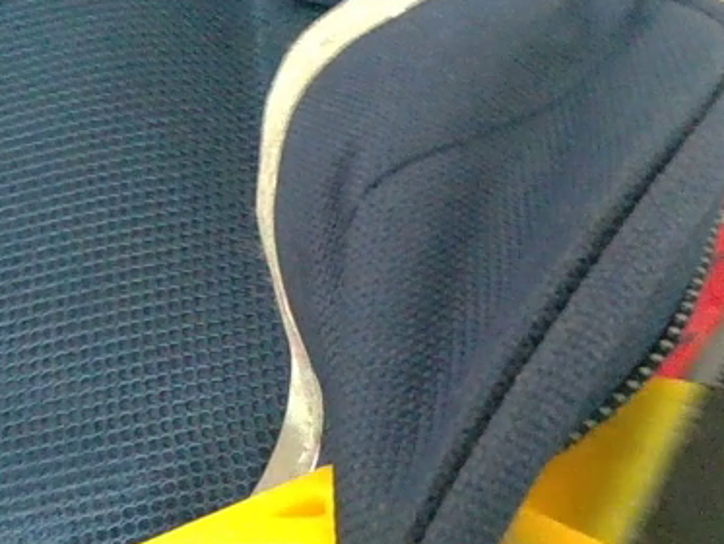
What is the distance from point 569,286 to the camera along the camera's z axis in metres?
0.064

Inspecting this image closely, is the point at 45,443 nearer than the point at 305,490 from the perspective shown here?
No

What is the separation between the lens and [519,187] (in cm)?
7.6

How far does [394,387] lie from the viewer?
0.231ft

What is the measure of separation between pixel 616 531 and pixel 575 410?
0.163 feet

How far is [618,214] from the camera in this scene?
6.6 cm

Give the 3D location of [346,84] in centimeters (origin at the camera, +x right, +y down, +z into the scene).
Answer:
(-0.2, -2.4, 9.9)

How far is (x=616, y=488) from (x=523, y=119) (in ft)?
0.172

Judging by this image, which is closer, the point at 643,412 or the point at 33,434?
the point at 643,412

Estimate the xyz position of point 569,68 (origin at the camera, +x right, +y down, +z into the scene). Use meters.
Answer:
(0.023, -0.023, 0.085)

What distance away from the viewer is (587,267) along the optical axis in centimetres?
6.4

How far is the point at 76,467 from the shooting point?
139mm

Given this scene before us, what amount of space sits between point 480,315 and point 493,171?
0.059ft

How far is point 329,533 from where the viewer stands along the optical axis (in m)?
0.073

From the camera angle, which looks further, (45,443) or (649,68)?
(45,443)

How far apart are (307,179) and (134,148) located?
7.7 cm

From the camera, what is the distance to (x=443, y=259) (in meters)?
0.076

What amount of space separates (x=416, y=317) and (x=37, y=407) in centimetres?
9.8

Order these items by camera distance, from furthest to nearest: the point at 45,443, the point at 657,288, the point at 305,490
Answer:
the point at 45,443 > the point at 305,490 > the point at 657,288

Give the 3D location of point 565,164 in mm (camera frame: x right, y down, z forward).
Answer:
(20, -11, 75)

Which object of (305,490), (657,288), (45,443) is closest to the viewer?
(657,288)

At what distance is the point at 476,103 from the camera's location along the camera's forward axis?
86 millimetres
